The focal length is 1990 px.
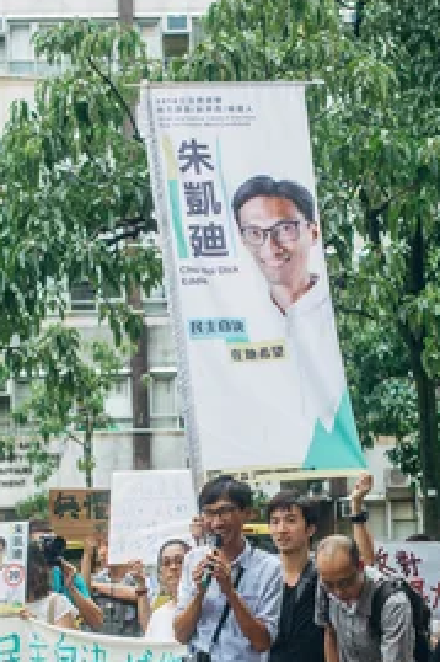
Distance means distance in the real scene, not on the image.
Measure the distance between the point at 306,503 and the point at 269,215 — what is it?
1455 millimetres

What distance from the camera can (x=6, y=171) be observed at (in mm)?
16597

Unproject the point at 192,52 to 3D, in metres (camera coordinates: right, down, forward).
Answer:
(-0.22, -2.25, 16.30)

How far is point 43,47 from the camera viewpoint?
16.4 m

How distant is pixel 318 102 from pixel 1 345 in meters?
5.63

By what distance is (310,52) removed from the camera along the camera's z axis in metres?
16.0

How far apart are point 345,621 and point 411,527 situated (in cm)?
4264

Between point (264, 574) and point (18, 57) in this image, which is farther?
point (18, 57)

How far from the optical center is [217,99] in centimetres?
960

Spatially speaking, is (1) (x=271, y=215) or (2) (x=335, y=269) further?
(2) (x=335, y=269)

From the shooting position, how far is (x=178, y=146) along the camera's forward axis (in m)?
9.57

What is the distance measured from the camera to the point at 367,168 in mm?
15746

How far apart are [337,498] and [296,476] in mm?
31815

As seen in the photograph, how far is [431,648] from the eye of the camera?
8582 mm

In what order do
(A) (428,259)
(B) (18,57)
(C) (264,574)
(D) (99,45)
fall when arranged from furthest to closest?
(B) (18,57) > (A) (428,259) > (D) (99,45) > (C) (264,574)

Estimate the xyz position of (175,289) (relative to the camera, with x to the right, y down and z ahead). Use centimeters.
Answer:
(-21, -19, 926)

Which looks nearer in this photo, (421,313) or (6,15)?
(421,313)

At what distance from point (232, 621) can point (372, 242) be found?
9492 millimetres

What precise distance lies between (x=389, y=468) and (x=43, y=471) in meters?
10.3

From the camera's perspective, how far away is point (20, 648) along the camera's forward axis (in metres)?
10.0

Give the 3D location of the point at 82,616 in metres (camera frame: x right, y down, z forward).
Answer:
(-0.74, 1.53, 10.57)

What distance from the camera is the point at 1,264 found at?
16.4 meters

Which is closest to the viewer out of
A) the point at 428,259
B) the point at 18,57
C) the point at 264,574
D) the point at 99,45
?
the point at 264,574
